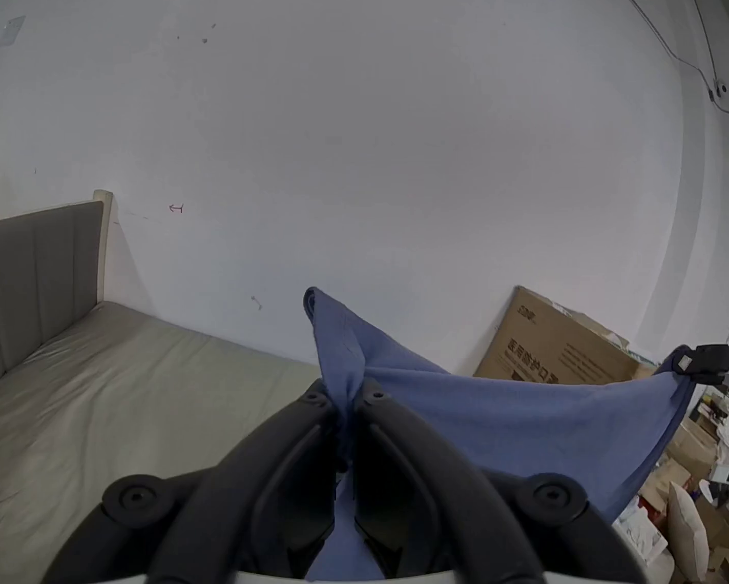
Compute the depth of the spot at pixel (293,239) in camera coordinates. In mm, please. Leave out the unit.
855

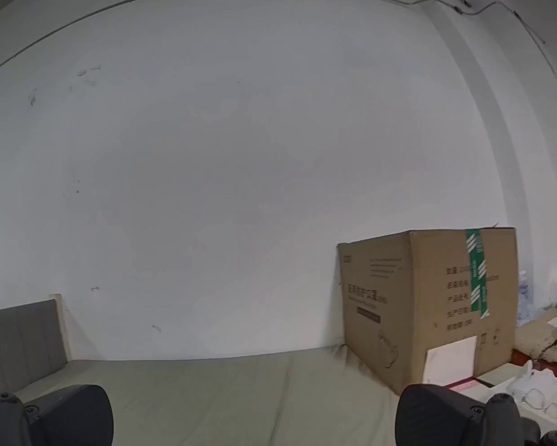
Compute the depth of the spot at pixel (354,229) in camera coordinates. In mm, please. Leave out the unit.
1249

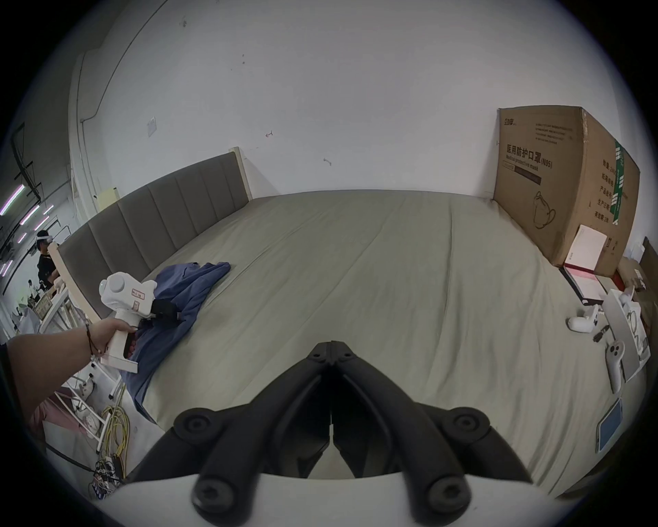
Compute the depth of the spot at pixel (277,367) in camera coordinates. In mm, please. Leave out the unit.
271

